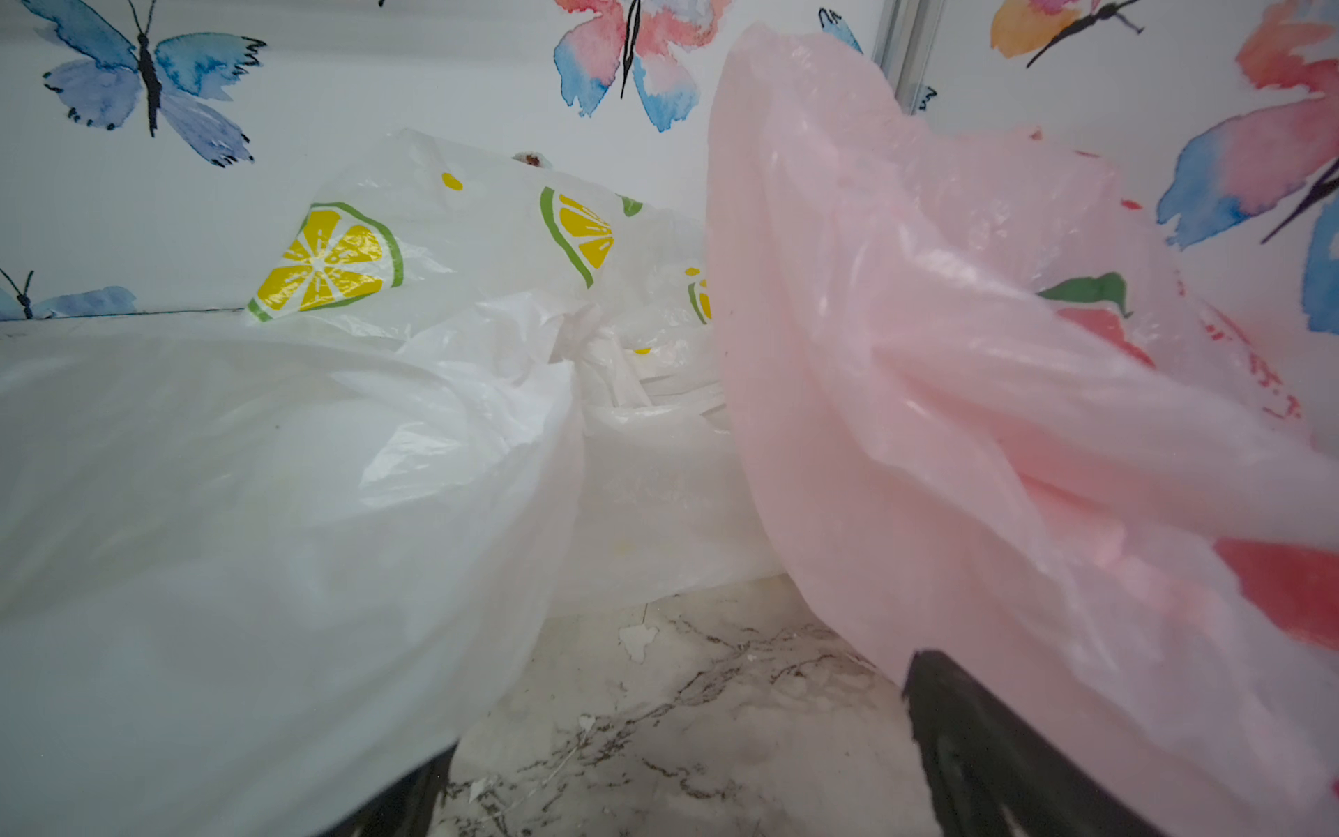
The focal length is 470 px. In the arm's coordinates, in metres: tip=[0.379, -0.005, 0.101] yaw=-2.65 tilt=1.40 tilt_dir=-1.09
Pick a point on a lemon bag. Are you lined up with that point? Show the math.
Lemon bag: pixel (439, 228)
Where the gripper would land if lowered vertically: (658, 832)
Offset right in the picture ≈ -0.124 m
Offset up in the picture ≈ 0.200 m
Picture right, in the arm's axes = (cos(yaw), sin(yaw)) = (cos(-2.65), sin(-2.65)) = (-0.882, -0.472)
Picture up, in the arm's axes = (-sin(yaw), cos(yaw)) = (0.472, -0.882)
Move = offset right · picture right + offset up · picture up = -0.124 · (-0.882, -0.472) + 0.200 · (0.472, -0.882) = (0.204, -0.118) m
Goal = tip + move = (0.379, -0.005) + (0.204, -0.118) = (0.583, -0.123) m
Length of the move = √(0.204² + (-0.118)²) = 0.236 m
Lined up (within 0.02 m)? 0.236 ≥ 0.02, so no
